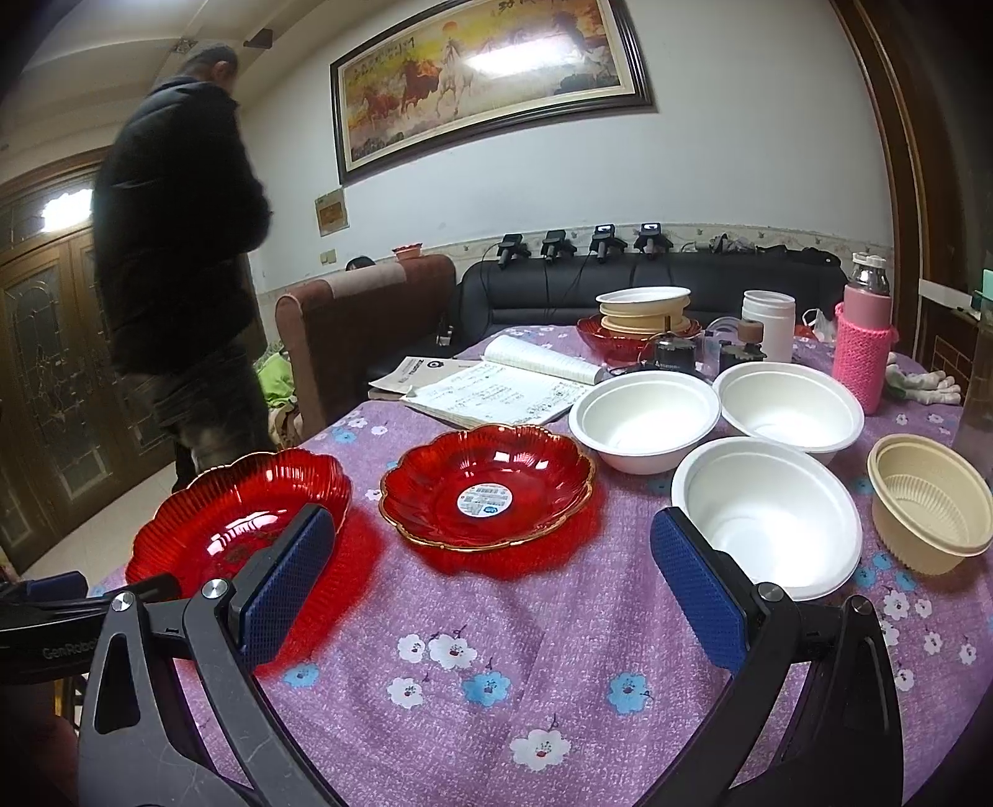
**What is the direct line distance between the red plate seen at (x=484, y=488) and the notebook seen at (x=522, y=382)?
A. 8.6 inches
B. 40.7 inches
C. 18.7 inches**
A

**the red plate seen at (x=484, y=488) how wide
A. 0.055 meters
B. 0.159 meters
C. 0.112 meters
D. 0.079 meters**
B

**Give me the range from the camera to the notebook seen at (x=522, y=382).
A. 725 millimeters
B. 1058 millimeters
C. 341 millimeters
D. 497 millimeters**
D

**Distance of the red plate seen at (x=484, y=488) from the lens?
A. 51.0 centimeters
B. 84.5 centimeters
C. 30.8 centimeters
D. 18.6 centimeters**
C

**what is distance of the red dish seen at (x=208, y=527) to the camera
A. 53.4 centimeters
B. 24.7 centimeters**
B

